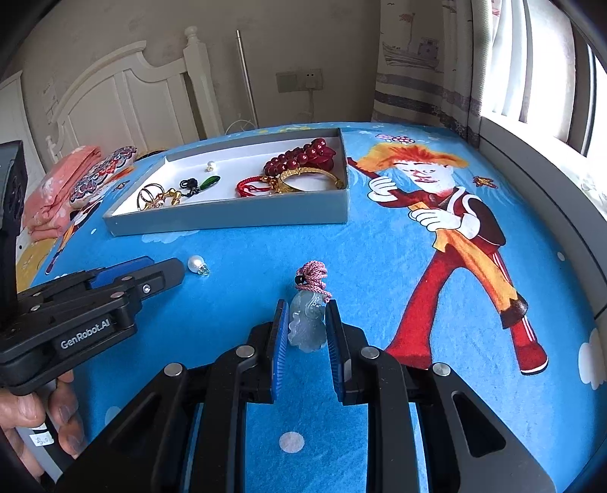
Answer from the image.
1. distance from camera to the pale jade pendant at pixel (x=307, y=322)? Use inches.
4.6in
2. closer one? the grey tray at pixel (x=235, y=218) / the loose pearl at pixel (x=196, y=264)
The loose pearl
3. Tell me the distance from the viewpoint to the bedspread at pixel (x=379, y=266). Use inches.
6.3in
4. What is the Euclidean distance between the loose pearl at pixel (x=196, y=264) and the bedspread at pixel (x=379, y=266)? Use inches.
5.4in
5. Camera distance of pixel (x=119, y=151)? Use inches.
27.2in
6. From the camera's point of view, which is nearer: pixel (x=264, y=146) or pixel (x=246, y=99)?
Pixel (x=264, y=146)
